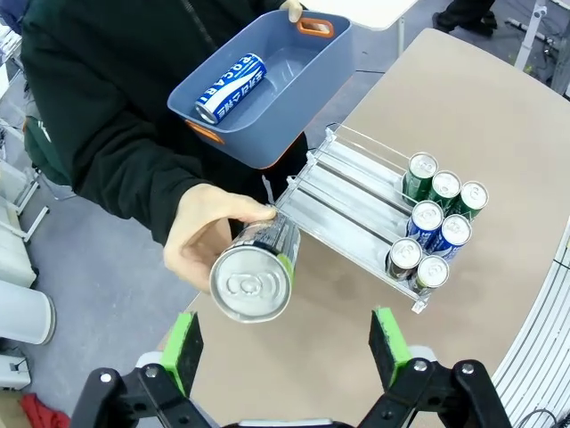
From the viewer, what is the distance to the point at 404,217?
0.631m

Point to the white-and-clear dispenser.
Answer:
[343, 192]

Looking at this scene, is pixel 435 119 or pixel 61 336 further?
pixel 61 336

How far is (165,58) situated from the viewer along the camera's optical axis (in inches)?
19.13

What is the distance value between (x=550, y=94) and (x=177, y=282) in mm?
1867

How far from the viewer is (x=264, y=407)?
55.8 centimetres

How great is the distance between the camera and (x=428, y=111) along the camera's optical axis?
0.712 meters

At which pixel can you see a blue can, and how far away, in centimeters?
[232, 86], 49.5 centimeters

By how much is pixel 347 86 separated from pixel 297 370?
1826 millimetres

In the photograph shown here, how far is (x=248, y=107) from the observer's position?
525 mm

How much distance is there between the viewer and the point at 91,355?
160.9 cm

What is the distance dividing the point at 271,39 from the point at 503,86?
0.646 metres

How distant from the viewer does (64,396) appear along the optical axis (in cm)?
153.3

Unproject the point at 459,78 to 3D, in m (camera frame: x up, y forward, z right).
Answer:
(0.375, 0.728, 0.469)

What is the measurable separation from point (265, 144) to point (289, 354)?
40.4cm

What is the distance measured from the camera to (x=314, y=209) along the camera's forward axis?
2.243 feet

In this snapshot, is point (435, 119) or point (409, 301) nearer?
point (409, 301)

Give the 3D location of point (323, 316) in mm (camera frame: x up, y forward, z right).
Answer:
(-198, 602, 72)

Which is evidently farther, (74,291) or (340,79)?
(74,291)
